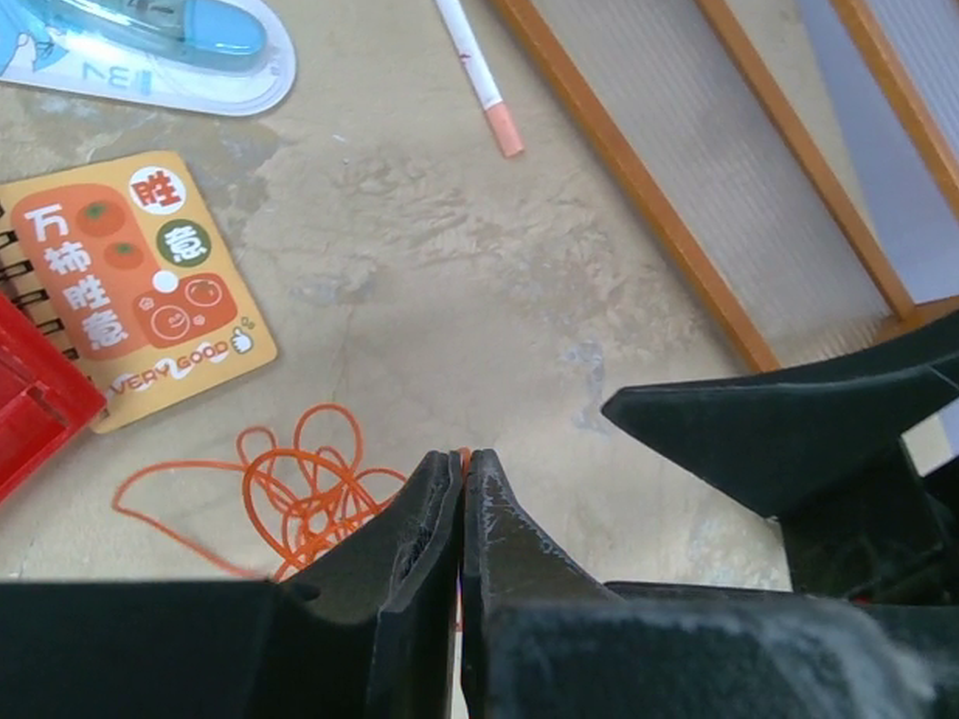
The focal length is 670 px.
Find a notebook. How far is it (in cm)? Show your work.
Location: (95, 236)
Opposite edges: (58, 172), (175, 402)
Span in pixels = √((175 - 58)² + (402 - 172)²) = 258 px
Real span ≈ 10.4 cm
Depth = focal length × real span / span in pixels = 670 × 10.4 / 258 = 27.0 cm
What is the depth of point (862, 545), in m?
0.197
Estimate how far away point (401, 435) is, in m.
0.333
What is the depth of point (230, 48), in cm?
30.5
